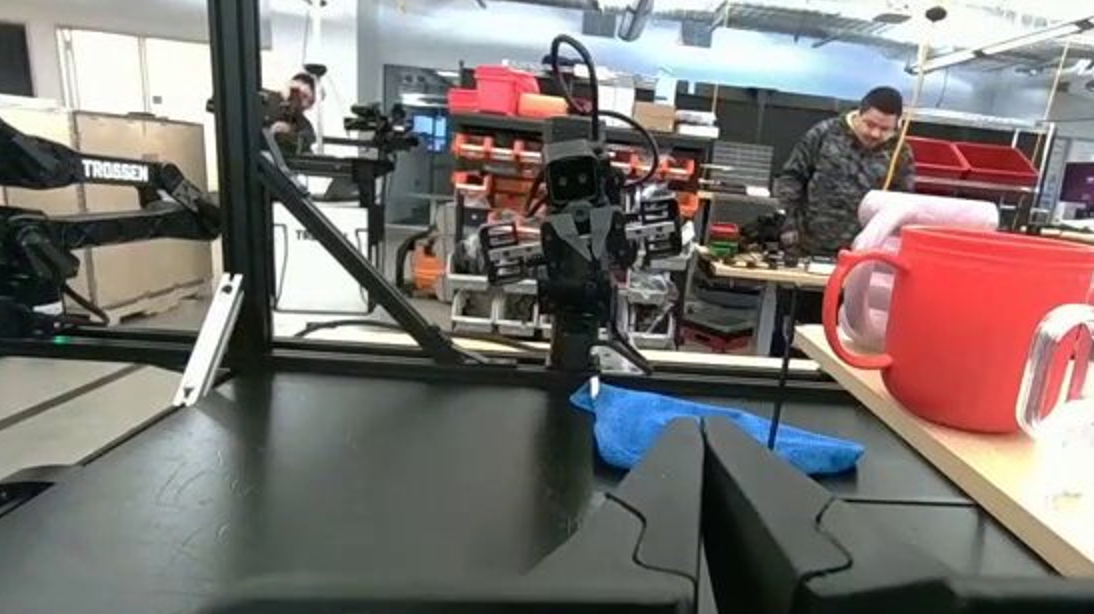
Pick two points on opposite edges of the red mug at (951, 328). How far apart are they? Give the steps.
Actual size ~ 9.3 cm
Edges: (935, 420), (969, 231)
Size in pixels = sqrt((969 - 935)**2 + (420 - 231)**2) = 192 px
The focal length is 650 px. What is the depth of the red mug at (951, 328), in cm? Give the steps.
Distance = focal length * actual size / size in pixels = 650 * 9.3 / 192 = 31.5 cm
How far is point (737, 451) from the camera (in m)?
0.09
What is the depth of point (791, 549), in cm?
6.1
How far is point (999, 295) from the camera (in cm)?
29.0
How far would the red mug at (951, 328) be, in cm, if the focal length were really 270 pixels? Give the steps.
Distance = focal length * actual size / size in pixels = 270 * 9.3 / 192 = 13.1 cm
